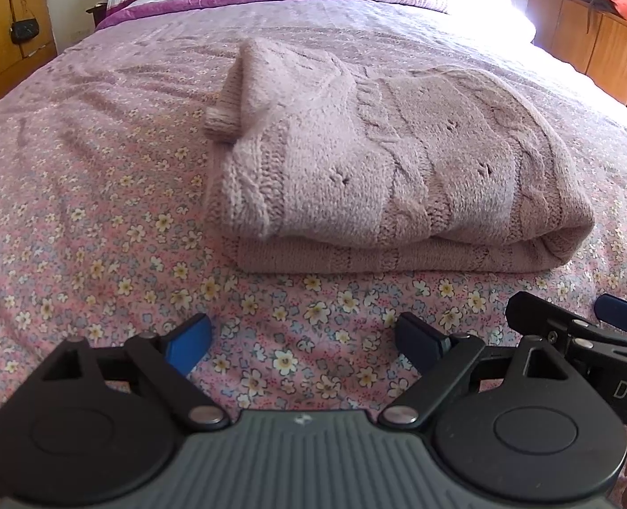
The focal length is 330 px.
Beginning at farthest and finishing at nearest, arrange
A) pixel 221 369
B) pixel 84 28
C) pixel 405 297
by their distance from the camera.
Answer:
pixel 84 28, pixel 405 297, pixel 221 369

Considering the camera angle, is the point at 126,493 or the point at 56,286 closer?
the point at 126,493

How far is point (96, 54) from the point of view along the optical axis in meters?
0.533

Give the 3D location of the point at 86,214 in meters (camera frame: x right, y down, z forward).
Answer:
(-0.148, -0.025, 0.179)

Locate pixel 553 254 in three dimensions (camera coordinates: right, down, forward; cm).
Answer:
(13.7, 0.2, 15.3)

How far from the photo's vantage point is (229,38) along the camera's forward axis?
470mm

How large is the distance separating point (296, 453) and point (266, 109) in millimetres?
125

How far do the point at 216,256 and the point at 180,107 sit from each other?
0.195m

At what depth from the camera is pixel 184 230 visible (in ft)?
0.557

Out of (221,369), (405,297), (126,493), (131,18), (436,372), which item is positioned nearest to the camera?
(126,493)

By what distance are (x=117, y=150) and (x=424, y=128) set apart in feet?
0.739

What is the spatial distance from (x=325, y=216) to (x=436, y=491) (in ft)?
0.307

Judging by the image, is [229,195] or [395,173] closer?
[229,195]

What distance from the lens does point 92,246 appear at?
0.161m

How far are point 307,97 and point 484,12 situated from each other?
4.685ft

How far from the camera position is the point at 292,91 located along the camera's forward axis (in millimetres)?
152

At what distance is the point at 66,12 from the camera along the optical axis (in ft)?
4.539

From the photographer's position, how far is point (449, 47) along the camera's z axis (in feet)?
1.681

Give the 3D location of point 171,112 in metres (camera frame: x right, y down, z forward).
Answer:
(-0.131, -0.131, 0.267)

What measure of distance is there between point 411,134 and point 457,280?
0.079 meters

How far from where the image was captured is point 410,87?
0.650ft

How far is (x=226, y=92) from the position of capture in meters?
0.156
